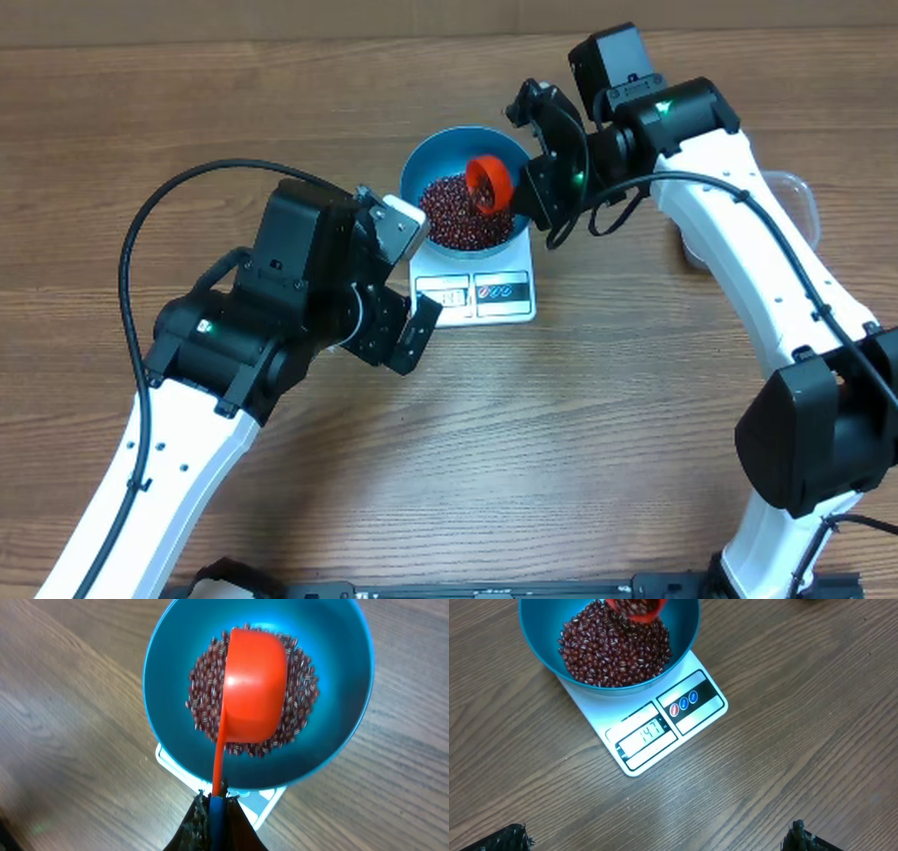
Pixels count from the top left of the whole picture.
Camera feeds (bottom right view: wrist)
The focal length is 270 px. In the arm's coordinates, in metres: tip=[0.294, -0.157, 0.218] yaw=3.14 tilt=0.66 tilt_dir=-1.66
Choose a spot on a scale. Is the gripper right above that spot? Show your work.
Scale: at (667, 732)
Spot straight below the gripper: (645, 812)
Gap right in the picture ≈ 0.024 m
Gap up in the picture ≈ 0.093 m
Picture right, in the arm's axes = (cos(yaw), sin(yaw)) = (cos(3.14), sin(3.14)) = (-1.000, 0.002)
Picture up, in the arm's axes = (-sin(yaw), cos(yaw)) = (-0.002, -1.000)
Move = gap right * picture right + gap up * picture up = 0.024 * (-1.000, 0.002) + 0.093 * (-0.002, -1.000) = (-0.024, -0.093) m
New position = tip + move = (0.294, -0.157) + (-0.024, -0.093) = (0.270, -0.250) m
Distance to move = sqrt((-0.024)^2 + (-0.093)^2) = 0.096 m
Lined up (within 0.02 m)? 0.096 >= 0.02, so no
